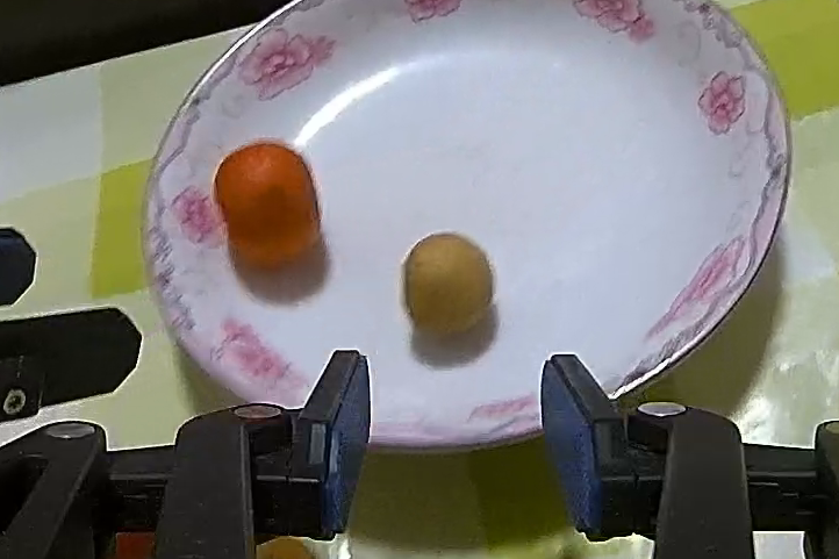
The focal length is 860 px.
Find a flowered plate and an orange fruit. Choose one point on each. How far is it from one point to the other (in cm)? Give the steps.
Flowered plate: at (571, 108), depth ≈ 27.6 cm
Orange fruit: at (262, 187), depth ≈ 23.6 cm
Offset across the image ≈ 9.4 cm
Depth offset = 27.6 - 23.6 = 4.0 cm
Distance = √(offset across the image² + depth offset²) = √(9.4² + 4.0²) = 10.2 cm
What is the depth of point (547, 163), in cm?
26.5
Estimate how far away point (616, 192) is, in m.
0.25
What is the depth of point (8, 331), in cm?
14.5
